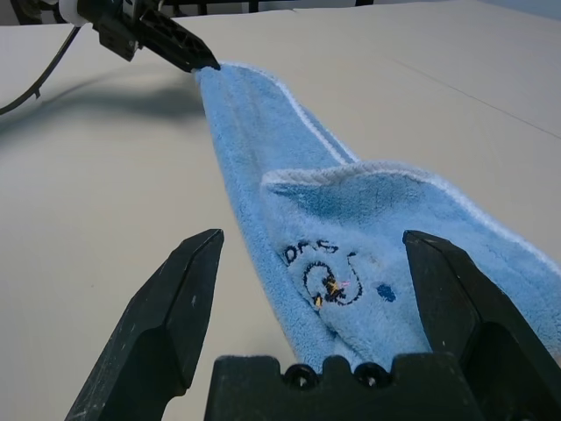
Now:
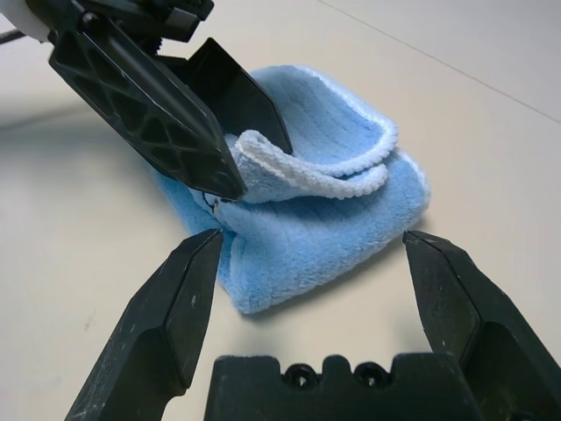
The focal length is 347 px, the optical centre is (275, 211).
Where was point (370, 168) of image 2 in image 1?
moved
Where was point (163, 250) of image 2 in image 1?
[241, 309]
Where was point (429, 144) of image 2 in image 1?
[526, 223]
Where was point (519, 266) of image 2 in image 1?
out of view
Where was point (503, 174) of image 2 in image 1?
out of view
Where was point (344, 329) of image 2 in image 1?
out of view
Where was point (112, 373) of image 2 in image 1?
on the gripper
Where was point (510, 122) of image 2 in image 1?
out of view
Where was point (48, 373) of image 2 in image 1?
out of view
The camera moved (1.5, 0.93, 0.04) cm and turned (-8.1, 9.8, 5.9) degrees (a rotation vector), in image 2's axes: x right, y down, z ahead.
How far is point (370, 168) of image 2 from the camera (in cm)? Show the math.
Same point in image 1: it moved, so can't triangulate
Depth ≈ 19.6 cm
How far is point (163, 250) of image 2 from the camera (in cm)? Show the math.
Same point in image 1: (241, 309)
Lens distortion: small
Corrected for the turn = (241, 309) rotated by (8.1, -9.8, -5.9) degrees = (189, 266)
Shift in x = 189 − 163 = 26 px
Pixels from centre = 189 − 275 = -86 px
Depth = (focal length × move right − pixels from centre × move ahead) / shift = (347 × 1.5 − (-86) × 0.04) / 26 = (520.5 − (-3.44)) / 26 = 523.94 / 26 = 20.2 cm
